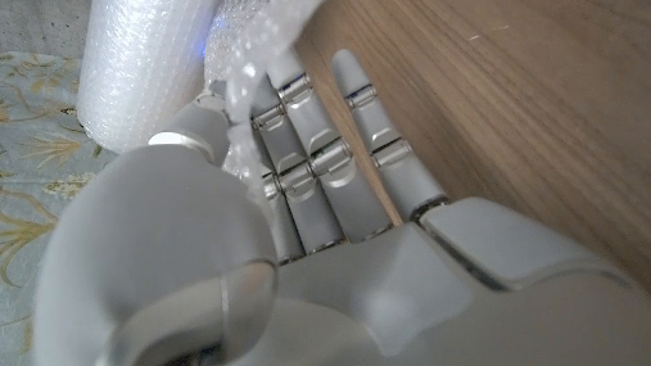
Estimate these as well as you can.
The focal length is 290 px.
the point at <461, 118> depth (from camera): 209 millimeters
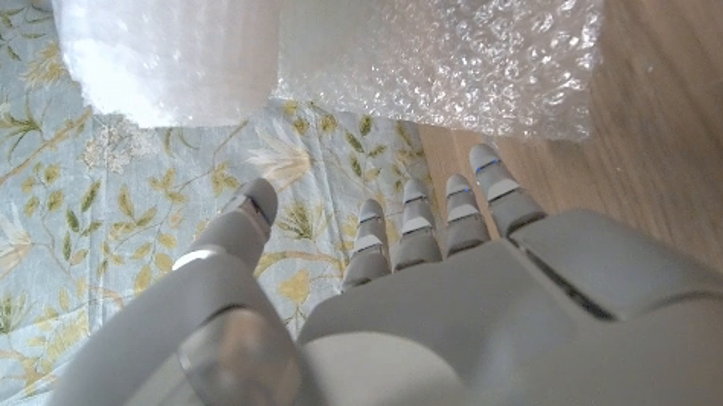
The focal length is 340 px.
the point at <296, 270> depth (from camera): 476 millimeters
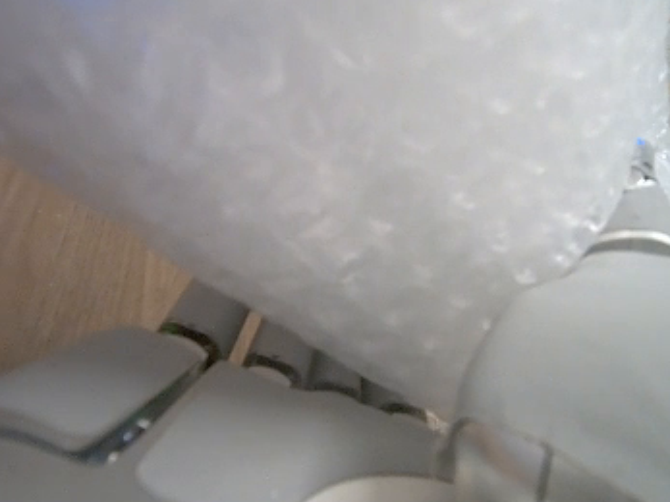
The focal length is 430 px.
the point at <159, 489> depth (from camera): 52 millimeters
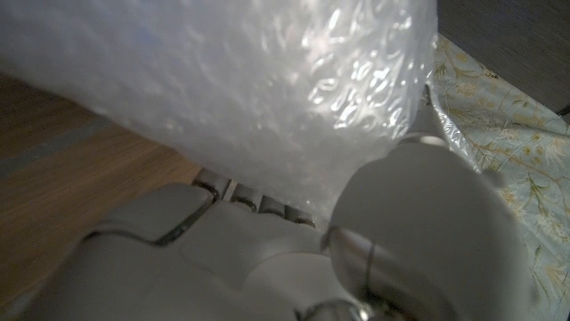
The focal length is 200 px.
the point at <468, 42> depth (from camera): 1374 millimeters
